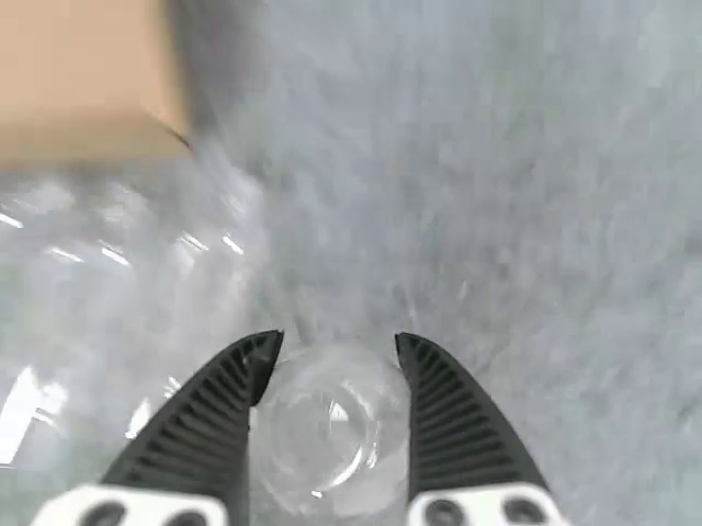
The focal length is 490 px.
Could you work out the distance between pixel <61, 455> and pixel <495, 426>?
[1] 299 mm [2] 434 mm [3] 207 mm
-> [3] 207 mm
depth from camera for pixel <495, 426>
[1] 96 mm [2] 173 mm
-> [1] 96 mm
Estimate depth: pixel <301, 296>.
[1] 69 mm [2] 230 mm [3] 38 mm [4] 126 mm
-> [2] 230 mm
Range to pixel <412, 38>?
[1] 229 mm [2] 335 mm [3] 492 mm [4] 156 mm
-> [1] 229 mm
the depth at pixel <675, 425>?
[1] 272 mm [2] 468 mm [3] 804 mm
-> [1] 272 mm
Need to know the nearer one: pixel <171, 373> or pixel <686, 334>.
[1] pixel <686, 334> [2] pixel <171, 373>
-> [2] pixel <171, 373>
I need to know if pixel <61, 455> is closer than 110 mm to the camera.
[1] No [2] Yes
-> [1] No
